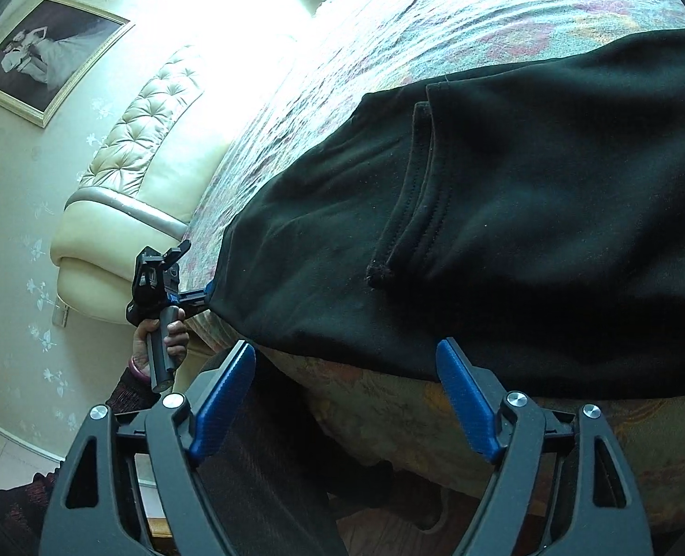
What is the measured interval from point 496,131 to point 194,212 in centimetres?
110.8

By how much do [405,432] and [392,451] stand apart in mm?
101

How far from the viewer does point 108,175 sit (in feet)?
2.631

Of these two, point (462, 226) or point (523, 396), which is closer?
point (523, 396)

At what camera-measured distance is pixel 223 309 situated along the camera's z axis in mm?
334

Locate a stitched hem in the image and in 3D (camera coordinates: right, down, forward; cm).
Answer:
(415, 186), at (4.3, -5.4, 15.7)

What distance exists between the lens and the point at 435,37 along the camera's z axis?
0.241m

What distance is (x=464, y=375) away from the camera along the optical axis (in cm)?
8.7

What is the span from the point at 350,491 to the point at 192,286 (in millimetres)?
557

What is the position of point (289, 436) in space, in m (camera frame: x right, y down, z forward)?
(-0.060, 0.182, 0.287)

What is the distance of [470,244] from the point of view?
0.370ft

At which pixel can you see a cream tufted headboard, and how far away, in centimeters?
[131, 154], 85.7 centimeters

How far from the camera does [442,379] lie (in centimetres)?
10.7

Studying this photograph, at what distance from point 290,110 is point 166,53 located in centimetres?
134.4

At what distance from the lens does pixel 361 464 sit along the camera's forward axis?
1.119 ft

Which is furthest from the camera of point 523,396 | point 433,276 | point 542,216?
point 433,276

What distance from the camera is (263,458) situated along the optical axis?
9.73 inches

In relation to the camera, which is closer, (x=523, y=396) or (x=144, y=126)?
(x=523, y=396)

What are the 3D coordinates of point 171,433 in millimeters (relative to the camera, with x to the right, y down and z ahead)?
(-45, 42, 57)
